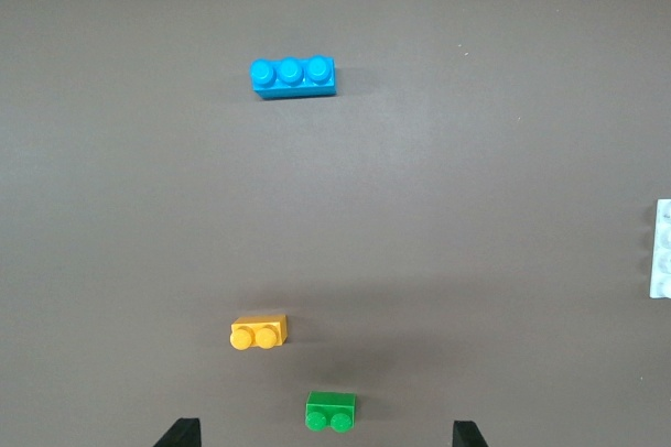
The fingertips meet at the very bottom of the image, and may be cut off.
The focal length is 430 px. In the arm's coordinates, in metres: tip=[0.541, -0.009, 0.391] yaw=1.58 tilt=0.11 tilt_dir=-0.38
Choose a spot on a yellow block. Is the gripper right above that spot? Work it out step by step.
Yellow block: pixel (253, 330)
Where the gripper would land: (361, 259)
Error right in the picture ≈ -0.134 m
Error up in the picture ≈ -0.083 m
Picture right, in the arm's axes = (cos(yaw), sin(yaw)) = (cos(1.58), sin(1.58)) = (-0.009, 1.000)
Picture up, in the arm's axes = (-sin(yaw), cos(yaw)) = (-1.000, -0.009)
Move = error right * picture right + error up * picture up = -0.134 * (-0.009, 1.000) + (-0.083) * (-1.000, -0.009) = (0.084, -0.133) m
Goal = tip + move = (0.541, -0.009) + (0.084, -0.133) = (0.625, -0.142) m
Distance to move = sqrt(0.084^2 + (-0.133)^2) = 0.157 m
Lined up (within 0.02 m)? 0.157 >= 0.02, so no
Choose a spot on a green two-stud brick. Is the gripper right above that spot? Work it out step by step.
Green two-stud brick: pixel (332, 410)
Where the gripper would land: (361, 259)
Error right in the picture ≈ -0.038 m
Error up in the picture ≈ -0.190 m
Picture right, in the arm's axes = (cos(yaw), sin(yaw)) = (cos(1.58), sin(1.58)) = (-0.009, 1.000)
Picture up, in the arm's axes = (-sin(yaw), cos(yaw)) = (-1.000, -0.009)
Move = error right * picture right + error up * picture up = -0.038 * (-0.009, 1.000) + (-0.190) * (-1.000, -0.009) = (0.190, -0.036) m
Goal = tip + move = (0.541, -0.009) + (0.190, -0.036) = (0.731, -0.045) m
Distance to move = sqrt(0.190^2 + (-0.036)^2) = 0.193 m
Lined up (within 0.02 m)? 0.193 >= 0.02, so no
